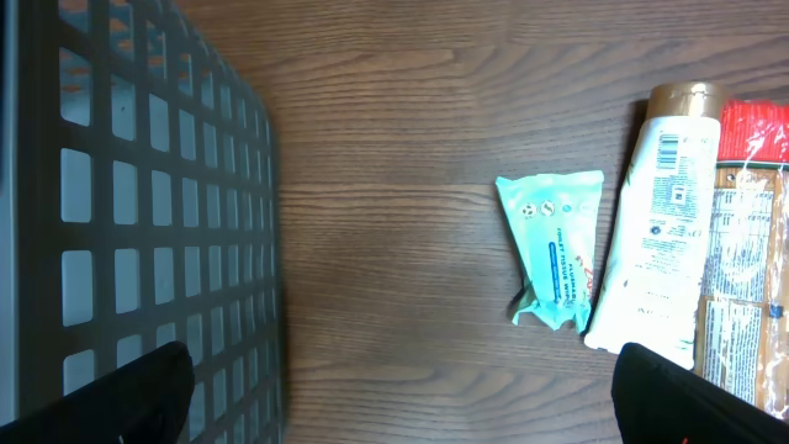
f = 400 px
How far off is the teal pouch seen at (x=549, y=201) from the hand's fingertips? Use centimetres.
25.7 cm
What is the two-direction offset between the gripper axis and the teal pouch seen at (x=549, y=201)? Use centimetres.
right 12.1 cm / down 5.1 cm
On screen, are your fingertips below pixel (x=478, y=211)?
yes
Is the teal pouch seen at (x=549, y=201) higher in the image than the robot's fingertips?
yes
